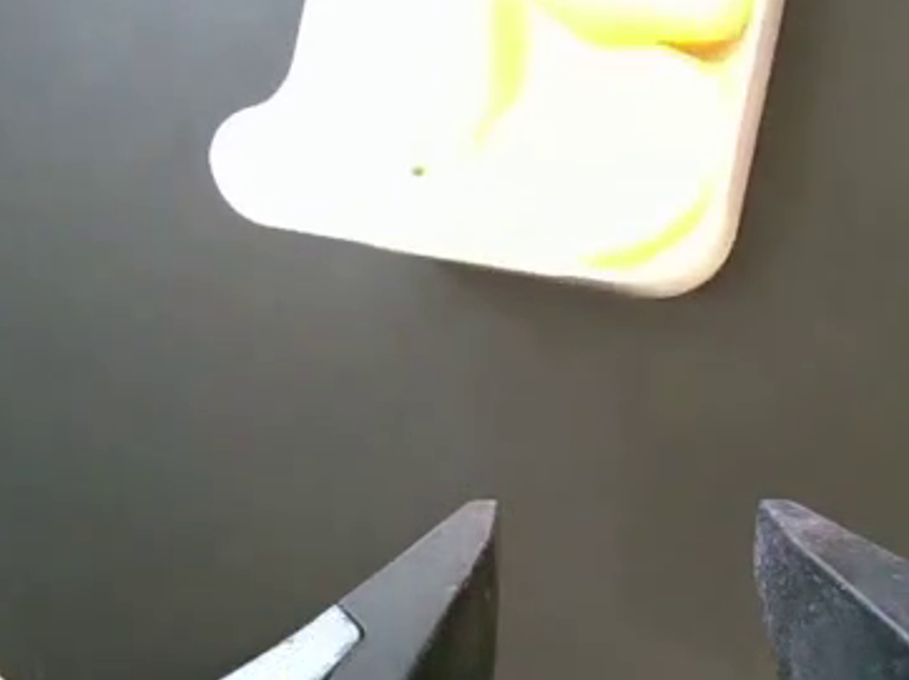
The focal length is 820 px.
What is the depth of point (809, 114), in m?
0.249
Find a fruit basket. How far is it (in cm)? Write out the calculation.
Pixel: (526, 111)
Opposite edges: (294, 53), (756, 135)
Size in pixels = sqrt((756 - 294)**2 + (135 - 53)**2) = 469 px
Real size ~ 13.9 cm
Distance from the camera = focal length * real size / size in pixels = 820 * 13.9 / 469 = 24.3 cm
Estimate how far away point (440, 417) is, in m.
0.283
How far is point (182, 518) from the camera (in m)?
0.315
